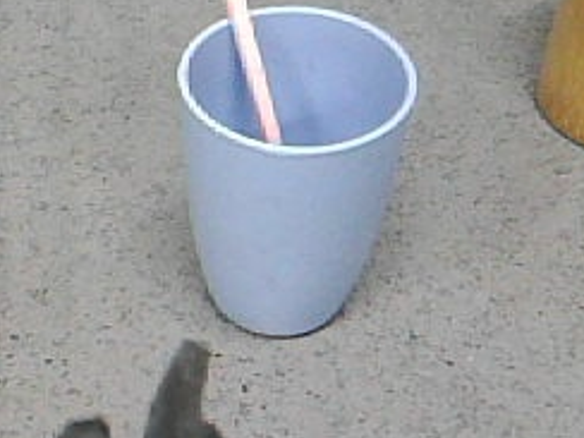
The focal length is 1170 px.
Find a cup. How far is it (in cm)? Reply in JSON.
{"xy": [286, 219], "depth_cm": 38.3}
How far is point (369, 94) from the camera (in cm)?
41.0
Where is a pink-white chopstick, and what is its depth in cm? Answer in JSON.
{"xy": [242, 29], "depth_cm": 40.1}
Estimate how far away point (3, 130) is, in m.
0.532
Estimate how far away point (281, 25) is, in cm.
41.4
